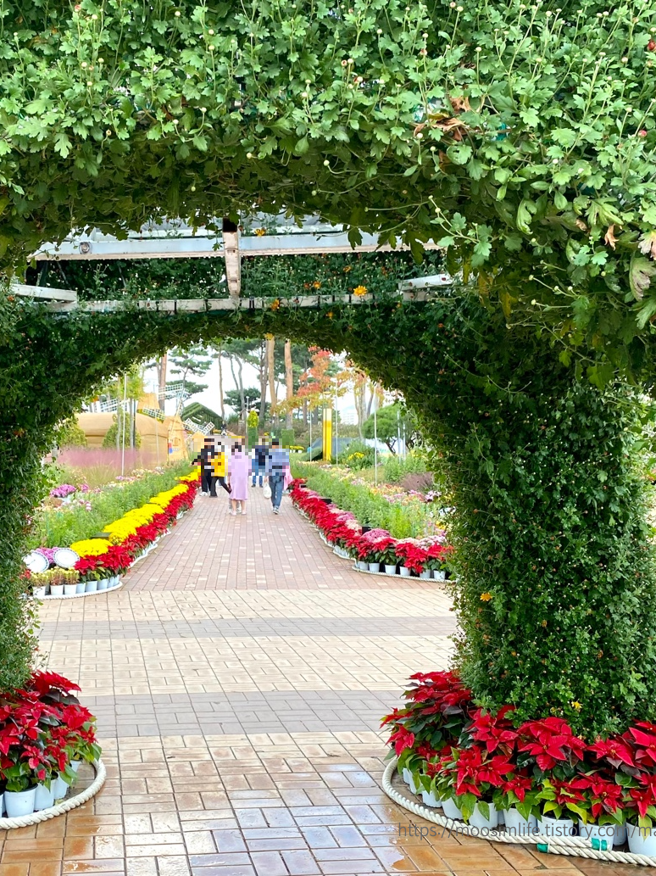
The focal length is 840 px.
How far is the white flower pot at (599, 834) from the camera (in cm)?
373.4
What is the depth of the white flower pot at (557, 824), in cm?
378.3
